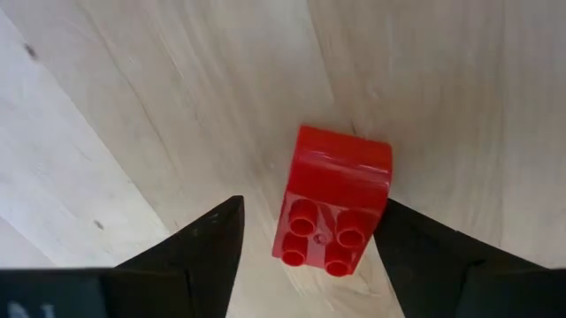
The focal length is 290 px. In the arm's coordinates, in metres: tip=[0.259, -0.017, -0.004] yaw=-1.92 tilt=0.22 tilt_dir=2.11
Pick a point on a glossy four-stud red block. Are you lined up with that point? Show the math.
Glossy four-stud red block: at (335, 205)
Where the gripper would land: (311, 211)
Gap right in the picture ≈ 0.008 m
Gap up in the picture ≈ 0.015 m
Picture right, in the arm's axes = (cos(yaw), sin(yaw)) = (cos(-1.92), sin(-1.92)) = (-0.342, -0.940)
Picture up, in the arm's axes = (-sin(yaw), cos(yaw)) = (0.940, -0.342)
Move = gap right · picture right + gap up · picture up = 0.008 · (-0.342, -0.940) + 0.015 · (0.940, -0.342) = (0.011, -0.013) m
New position = tip + move = (0.259, -0.017) + (0.011, -0.013) = (0.270, -0.030) m
Length of the move = √(0.011² + (-0.013)²) = 0.017 m
Lined up (within 0.02 m)? 0.017 < 0.02, so yes
